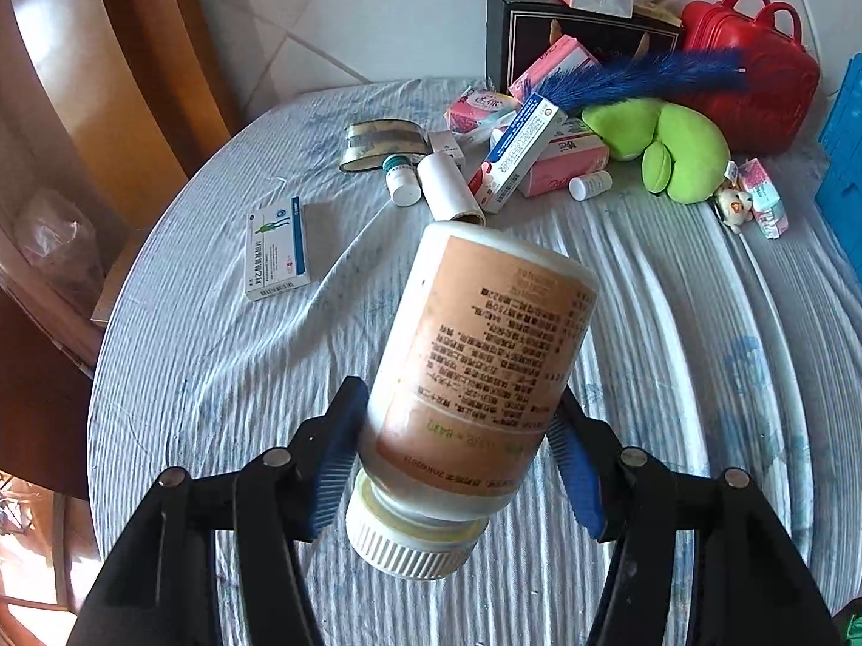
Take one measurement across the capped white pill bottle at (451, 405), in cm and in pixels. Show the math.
True size ≈ 4.6 cm
Edge pixels: (374, 380), (544, 436)
Size in the image = √((544 - 374)² + (436 - 380)²) = 179 px
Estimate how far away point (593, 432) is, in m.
0.086
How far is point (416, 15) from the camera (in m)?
0.494
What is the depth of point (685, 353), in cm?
29.6
